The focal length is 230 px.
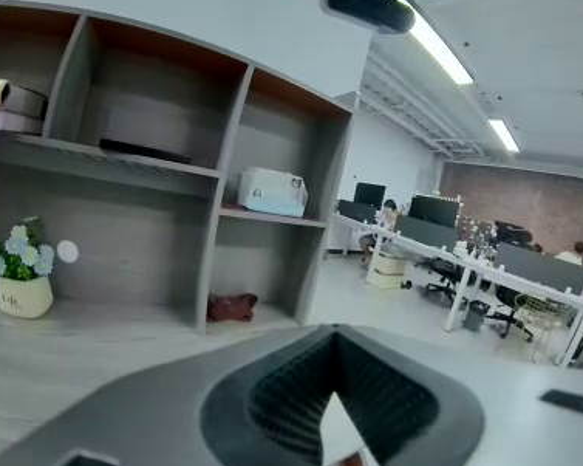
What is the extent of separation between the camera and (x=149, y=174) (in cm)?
42.7

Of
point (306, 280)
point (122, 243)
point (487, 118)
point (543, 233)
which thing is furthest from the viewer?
point (543, 233)

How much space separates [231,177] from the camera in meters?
0.50

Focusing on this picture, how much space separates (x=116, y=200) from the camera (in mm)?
418

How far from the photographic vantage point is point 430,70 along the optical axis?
76.98 inches

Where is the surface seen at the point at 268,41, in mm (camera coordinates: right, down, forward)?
(-68, -432, 433)

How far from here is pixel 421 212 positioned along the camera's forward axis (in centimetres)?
216.9

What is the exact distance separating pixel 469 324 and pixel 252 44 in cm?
261.5

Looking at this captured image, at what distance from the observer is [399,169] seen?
12.271 ft

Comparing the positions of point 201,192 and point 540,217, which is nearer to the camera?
point 201,192

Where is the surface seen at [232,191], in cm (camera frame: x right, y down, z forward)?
(-13.1, -9.1, 50.9)

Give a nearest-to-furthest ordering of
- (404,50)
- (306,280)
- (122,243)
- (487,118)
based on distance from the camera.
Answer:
(122,243) → (306,280) → (404,50) → (487,118)

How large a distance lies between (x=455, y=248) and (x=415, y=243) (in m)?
0.40

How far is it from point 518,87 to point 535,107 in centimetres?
48.3

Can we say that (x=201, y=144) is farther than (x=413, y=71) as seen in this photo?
No

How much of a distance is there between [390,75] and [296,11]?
8.406ft

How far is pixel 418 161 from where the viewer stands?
153.31 inches

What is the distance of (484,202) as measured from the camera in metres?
3.41

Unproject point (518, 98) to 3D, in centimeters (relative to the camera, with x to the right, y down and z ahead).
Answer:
(259.1, -156.0, 164.8)

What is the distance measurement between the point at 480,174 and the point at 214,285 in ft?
16.14

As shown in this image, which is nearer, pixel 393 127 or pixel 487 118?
pixel 487 118

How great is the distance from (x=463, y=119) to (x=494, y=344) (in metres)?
3.18

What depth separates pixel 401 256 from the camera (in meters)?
2.54
